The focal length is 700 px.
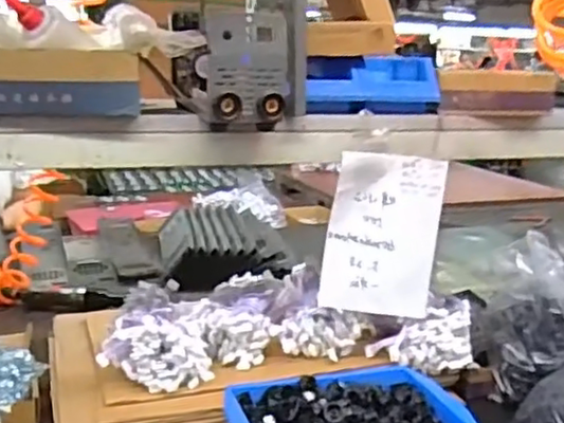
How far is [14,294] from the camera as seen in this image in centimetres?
127.5

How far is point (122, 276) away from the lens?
1.439m

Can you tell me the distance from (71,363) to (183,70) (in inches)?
17.01

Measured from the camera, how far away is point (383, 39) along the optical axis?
35.12 inches

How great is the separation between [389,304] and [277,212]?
1.143 metres

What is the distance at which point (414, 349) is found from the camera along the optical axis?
92.2 centimetres

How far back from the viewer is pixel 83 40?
738mm

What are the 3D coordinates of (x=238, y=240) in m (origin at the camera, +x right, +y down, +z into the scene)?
(-0.093, 0.062, 1.488)

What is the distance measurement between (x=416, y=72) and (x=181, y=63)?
0.320 meters

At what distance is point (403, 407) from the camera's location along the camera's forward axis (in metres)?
0.793

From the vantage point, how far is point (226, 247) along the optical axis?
56.37 inches

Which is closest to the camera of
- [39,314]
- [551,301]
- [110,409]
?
[110,409]

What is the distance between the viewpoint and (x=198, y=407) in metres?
0.838

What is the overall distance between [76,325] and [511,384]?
0.649 m

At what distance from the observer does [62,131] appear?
754 mm

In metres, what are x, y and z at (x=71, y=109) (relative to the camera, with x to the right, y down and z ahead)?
(-0.225, -0.109, 0.746)

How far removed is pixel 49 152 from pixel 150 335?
0.838ft

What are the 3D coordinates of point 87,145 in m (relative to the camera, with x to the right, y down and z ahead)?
(-0.215, -0.073, 0.769)

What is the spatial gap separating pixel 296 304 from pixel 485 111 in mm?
389

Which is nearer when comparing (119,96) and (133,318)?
(119,96)

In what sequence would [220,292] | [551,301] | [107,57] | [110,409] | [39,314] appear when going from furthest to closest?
[39,314] > [220,292] > [551,301] > [110,409] > [107,57]

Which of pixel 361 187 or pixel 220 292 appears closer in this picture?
pixel 361 187

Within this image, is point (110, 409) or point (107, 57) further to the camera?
point (110, 409)
